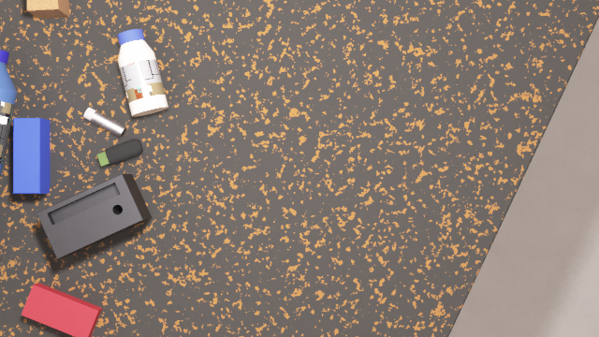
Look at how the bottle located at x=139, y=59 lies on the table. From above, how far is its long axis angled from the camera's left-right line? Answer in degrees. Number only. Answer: 75
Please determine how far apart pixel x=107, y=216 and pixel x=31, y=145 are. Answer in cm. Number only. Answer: 12.3
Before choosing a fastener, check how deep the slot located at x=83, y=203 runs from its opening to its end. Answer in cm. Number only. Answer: 1.4
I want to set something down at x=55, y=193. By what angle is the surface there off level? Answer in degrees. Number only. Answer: 0
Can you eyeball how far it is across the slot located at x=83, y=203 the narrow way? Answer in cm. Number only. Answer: 1.4
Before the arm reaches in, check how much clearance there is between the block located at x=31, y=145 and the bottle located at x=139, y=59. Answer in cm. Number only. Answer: 9.8
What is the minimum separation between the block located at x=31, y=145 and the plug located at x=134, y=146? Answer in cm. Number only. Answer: 5.8
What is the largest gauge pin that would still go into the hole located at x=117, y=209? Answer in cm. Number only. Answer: 1.1
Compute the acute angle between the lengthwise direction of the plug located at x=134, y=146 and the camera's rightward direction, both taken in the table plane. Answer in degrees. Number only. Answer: 21
